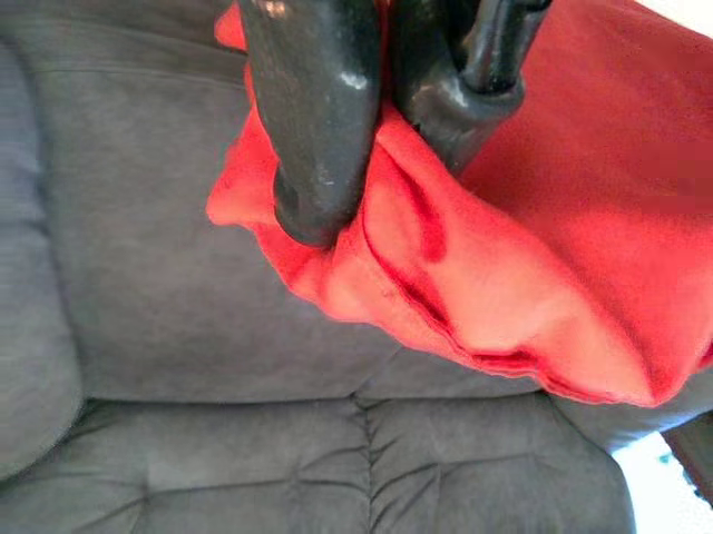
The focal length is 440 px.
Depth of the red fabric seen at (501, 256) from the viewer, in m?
0.062 metres
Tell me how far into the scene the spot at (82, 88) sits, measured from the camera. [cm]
34.9 centimetres
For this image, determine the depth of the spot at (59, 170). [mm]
373 millimetres
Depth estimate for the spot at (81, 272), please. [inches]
17.7 inches
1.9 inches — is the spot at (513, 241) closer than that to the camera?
no
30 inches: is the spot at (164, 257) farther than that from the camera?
no
